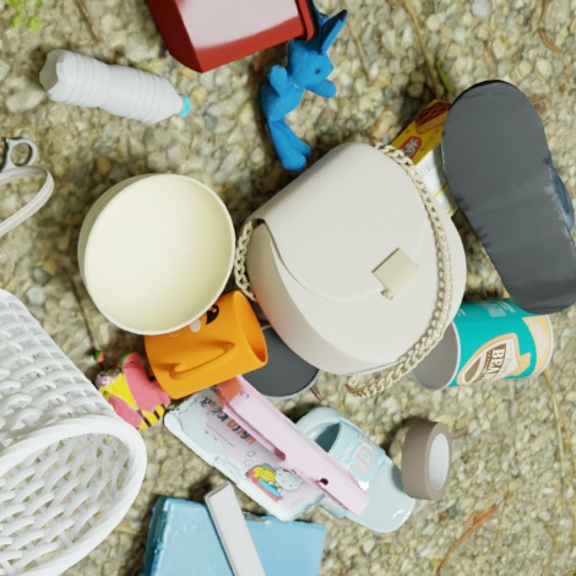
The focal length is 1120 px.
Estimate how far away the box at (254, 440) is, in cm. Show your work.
Opposite edges: (207, 389), (355, 515)
Physical size ≈ 20.1 cm
Size in the image = √((355 - 207)² + (515 - 389)²) = 194 px
Depth = focal length × physical size / size in the image = 1120 × 20.1 / 194 = 116.0 cm
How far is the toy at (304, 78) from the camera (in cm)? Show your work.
Opposite edges: (346, 10), (282, 167)
Physical size ≈ 16.1 cm
Size in the image = √((346 - 282)² + (167 - 10)²) = 170 px
Depth = focal length × physical size / size in the image = 1120 × 16.1 / 170 = 106.1 cm
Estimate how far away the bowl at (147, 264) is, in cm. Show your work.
Opposite edges: (156, 173), (156, 334)
Physical size ≈ 14.9 cm
Size in the image = 334 - 173 = 161 px
Depth = focal length × physical size / size in the image = 1120 × 14.9 / 161 = 103.7 cm
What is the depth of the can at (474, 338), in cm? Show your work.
Opposite edges: (414, 368), (553, 350)
Physical size ≈ 16.2 cm
Size in the image = √((553 - 414)² + (368 - 350)²) = 140 px
Depth = focal length × physical size / size in the image = 1120 × 16.2 / 140 = 129.6 cm
